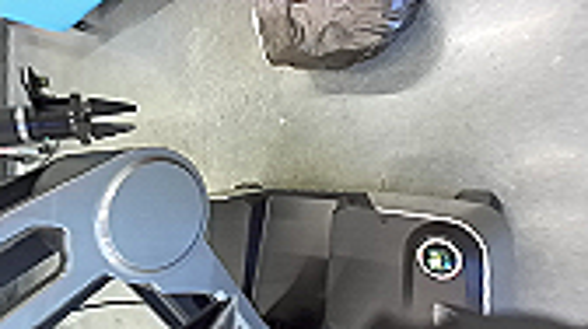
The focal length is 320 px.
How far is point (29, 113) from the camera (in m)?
0.504
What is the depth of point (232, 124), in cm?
106.0
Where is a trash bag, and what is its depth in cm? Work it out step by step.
Pixel: (320, 33)
Edge pixels: (260, 35), (393, 35)
Span in pixels = 393 - 260 = 133 px
Actual span: about 28.5 cm
Distance from the camera = focal length * actual span / span in pixels = 320 * 28.5 / 133 = 68.6 cm
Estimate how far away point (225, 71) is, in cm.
108.6
